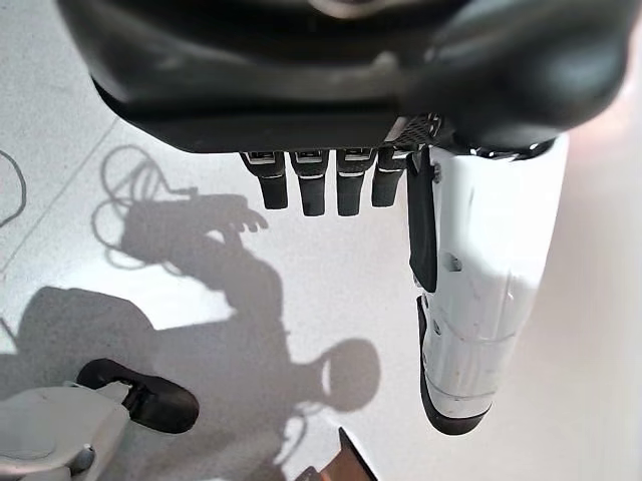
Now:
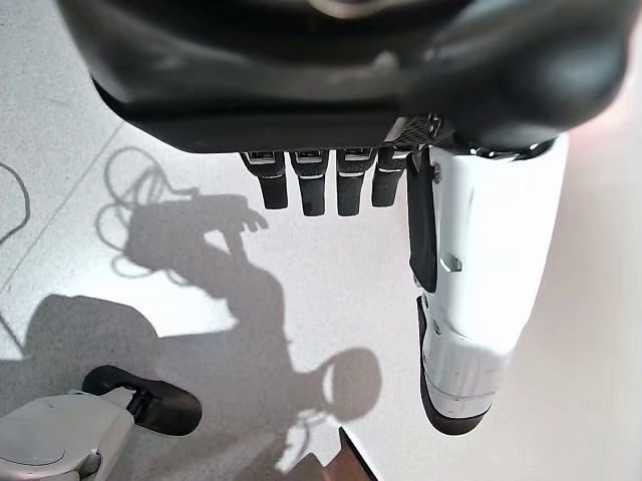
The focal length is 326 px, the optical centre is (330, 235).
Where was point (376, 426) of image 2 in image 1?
[376, 427]
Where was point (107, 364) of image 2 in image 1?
[103, 357]
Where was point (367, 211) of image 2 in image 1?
[367, 211]
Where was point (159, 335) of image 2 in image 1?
[156, 329]
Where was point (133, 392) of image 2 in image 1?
[130, 387]
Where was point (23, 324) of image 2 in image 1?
[17, 315]
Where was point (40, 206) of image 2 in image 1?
[38, 194]
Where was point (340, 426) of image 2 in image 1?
[340, 426]
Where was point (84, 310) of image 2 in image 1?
[80, 302]
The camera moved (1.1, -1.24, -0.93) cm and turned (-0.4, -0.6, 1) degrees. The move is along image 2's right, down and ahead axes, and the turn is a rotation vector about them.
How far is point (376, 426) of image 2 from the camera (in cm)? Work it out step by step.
In image 1: (376, 427)
Lens distortion: small
Corrected for the turn = (376, 427) rotated by (0.4, 0.6, -1) degrees = (383, 423)
Parallax in x = 383 − 376 = 7 px, too small to triangulate
Depth ≈ 69.9 cm
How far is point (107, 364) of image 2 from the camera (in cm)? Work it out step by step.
In image 1: (103, 357)
Lens distortion: small
Corrected for the turn = (103, 357) rotated by (0.4, 0.6, -1) degrees = (111, 357)
Parallax in y = 357 − 364 = -7 px, too small to triangulate
Depth ≈ 50.6 cm
